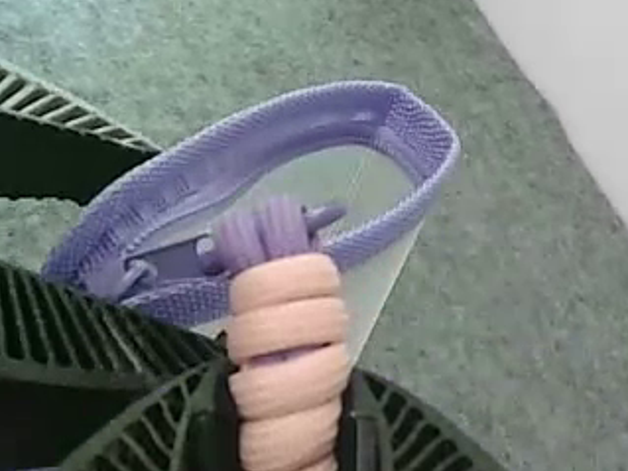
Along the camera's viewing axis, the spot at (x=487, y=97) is 55.3 centimeters out.
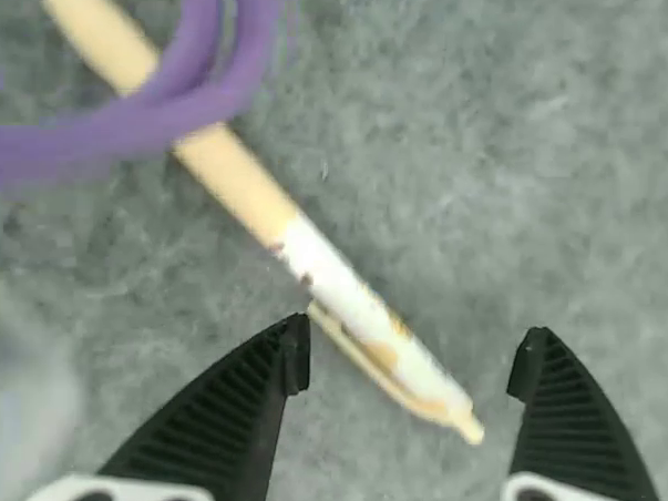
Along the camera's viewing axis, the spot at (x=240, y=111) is 11.1 centimeters out.
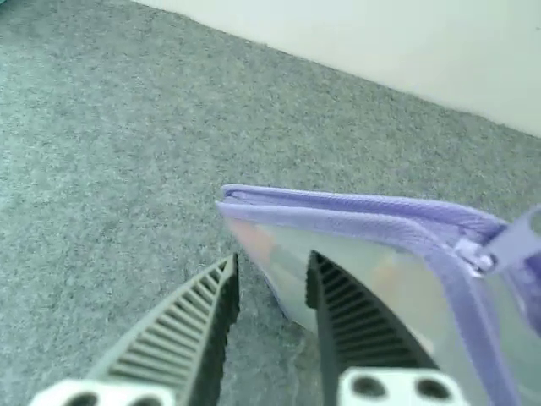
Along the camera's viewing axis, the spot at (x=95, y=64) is 38.6 centimeters out.
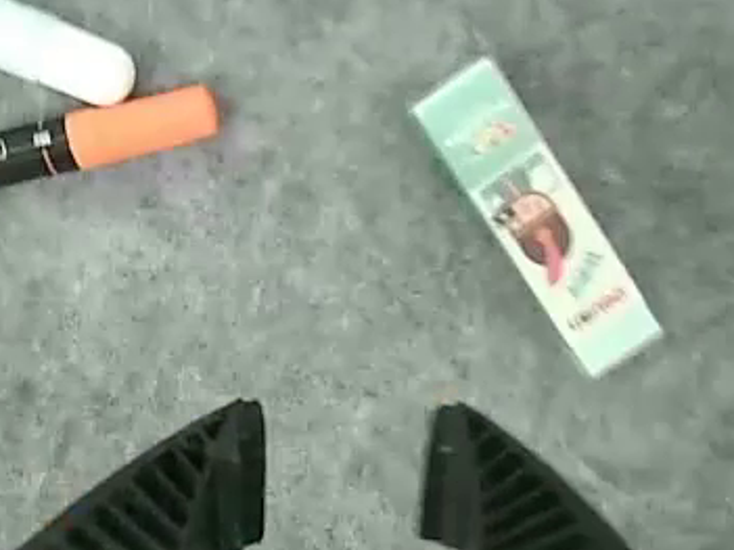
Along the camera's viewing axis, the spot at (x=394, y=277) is 17.9 centimeters out.
